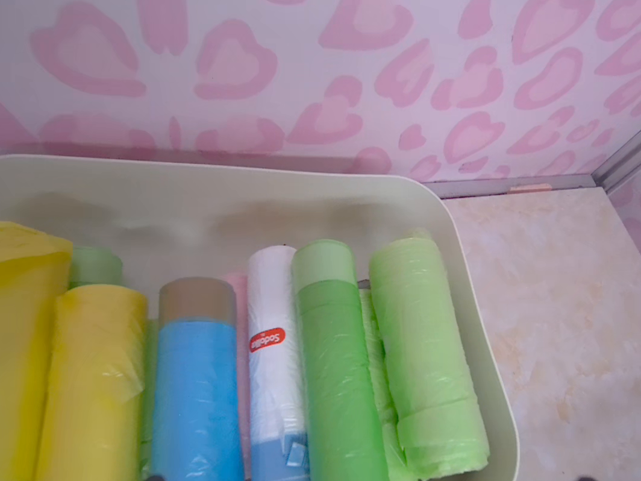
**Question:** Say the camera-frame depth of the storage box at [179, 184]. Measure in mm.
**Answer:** Roughly 306 millimeters.

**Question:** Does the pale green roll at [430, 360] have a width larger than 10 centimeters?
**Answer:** No.

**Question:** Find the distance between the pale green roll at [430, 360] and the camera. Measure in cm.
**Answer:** Roughly 23.5 centimeters.

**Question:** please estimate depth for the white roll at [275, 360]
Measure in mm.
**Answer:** Roughly 251 millimeters.

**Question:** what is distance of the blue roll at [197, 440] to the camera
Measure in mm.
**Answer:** Roughly 221 millimeters.

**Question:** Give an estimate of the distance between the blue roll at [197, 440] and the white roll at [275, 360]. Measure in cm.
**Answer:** Roughly 5.8 centimeters.

